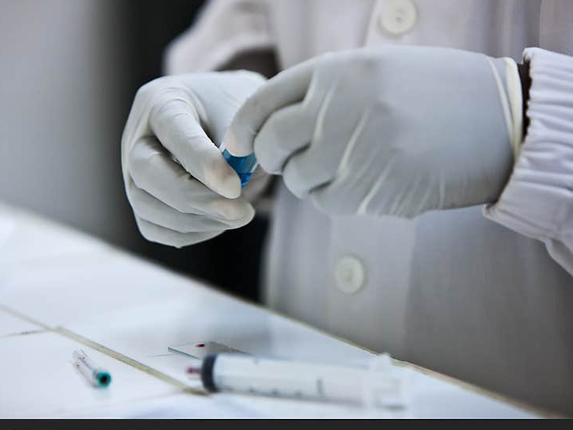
1. Distance of the white latex glove near x=388, y=130 from the lens?
0.478 metres
2. Distance of the syringe near x=301, y=380 from the lens?
0.470 metres
3. Distance of point x=396, y=323 from the lens?
0.653 metres
4. Distance of point x=508, y=377 from the lens?
0.597 metres
